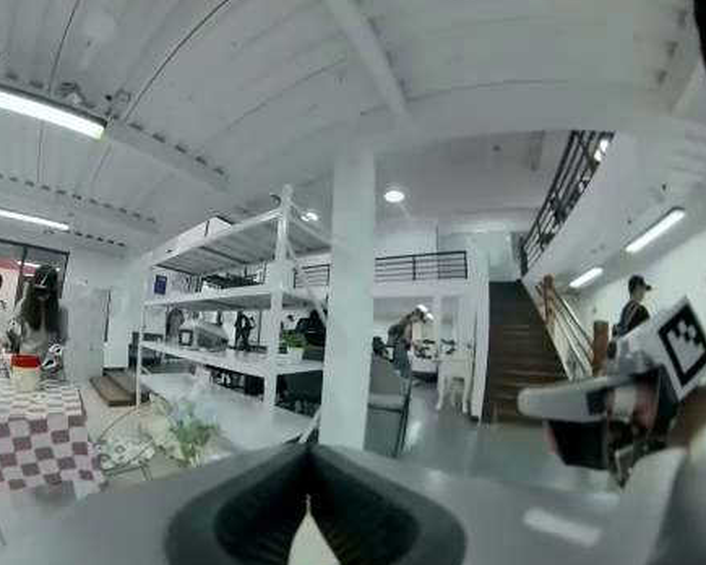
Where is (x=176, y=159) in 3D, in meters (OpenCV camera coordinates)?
(-1.602, -1.249, 1.884)

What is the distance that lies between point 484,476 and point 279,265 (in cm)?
207.2

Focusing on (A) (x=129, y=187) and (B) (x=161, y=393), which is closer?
(B) (x=161, y=393)

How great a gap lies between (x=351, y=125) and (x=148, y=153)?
175.7cm

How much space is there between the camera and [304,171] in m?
2.075

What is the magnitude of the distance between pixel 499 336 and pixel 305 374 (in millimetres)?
2370

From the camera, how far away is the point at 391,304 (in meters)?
7.496

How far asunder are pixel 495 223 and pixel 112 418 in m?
9.469

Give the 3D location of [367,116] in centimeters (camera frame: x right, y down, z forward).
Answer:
(15.4, -131.0, 181.9)

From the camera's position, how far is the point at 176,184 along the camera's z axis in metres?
2.439

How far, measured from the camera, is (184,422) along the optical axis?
38.9 centimetres

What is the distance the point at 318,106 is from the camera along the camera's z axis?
1741 millimetres

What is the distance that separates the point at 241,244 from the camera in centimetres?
172.2

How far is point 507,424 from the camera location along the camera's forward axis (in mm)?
2570

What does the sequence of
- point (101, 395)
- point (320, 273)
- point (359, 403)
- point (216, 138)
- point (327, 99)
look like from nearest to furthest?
point (359, 403), point (327, 99), point (216, 138), point (101, 395), point (320, 273)

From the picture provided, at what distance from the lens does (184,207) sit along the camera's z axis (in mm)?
2891

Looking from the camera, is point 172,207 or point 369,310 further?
point 172,207

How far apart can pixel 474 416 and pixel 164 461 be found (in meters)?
3.409

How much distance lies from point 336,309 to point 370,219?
0.672m

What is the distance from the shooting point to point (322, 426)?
4.411ft

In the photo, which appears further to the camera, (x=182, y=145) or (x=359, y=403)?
(x=182, y=145)

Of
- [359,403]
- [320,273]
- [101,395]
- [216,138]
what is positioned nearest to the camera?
[359,403]

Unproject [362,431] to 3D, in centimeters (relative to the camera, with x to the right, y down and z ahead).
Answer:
(9.5, 96.9, 144.3)
